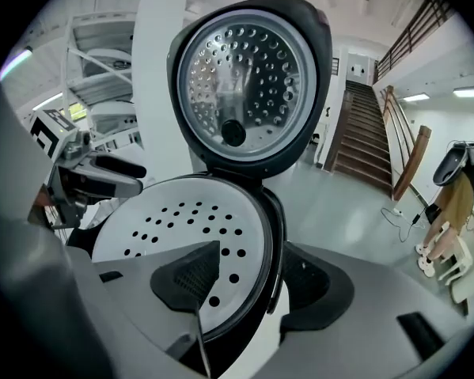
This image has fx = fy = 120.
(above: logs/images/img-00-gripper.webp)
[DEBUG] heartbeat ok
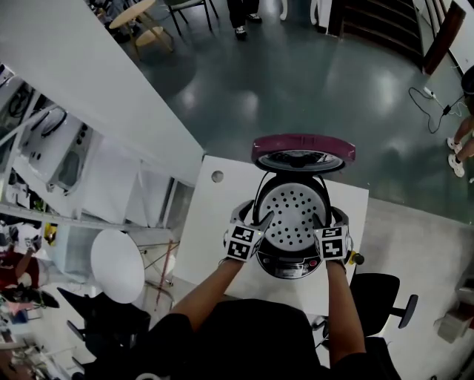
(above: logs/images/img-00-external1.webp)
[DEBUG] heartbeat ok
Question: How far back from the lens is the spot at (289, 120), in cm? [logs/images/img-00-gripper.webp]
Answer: Approx. 13 centimetres.

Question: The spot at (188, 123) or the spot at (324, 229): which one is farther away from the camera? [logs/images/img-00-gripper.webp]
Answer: The spot at (324, 229).

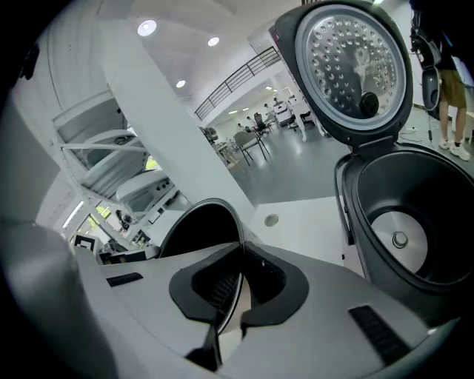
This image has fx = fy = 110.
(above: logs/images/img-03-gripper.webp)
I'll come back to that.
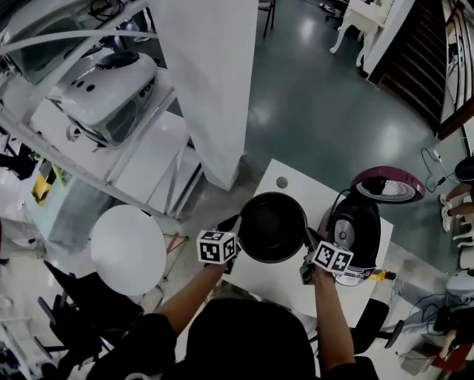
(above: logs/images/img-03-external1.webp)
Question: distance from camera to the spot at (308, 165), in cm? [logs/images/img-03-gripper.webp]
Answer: Approx. 150 centimetres.

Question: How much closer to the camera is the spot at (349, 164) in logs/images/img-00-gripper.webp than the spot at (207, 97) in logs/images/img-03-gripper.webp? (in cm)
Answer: 332 centimetres.

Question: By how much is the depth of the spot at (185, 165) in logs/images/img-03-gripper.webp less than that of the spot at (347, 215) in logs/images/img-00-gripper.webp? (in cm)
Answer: 48 centimetres.

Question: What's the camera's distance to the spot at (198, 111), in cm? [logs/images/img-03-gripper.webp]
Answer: Approx. 558 centimetres.

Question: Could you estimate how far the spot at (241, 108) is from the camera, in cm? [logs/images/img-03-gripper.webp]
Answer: Approx. 482 centimetres.

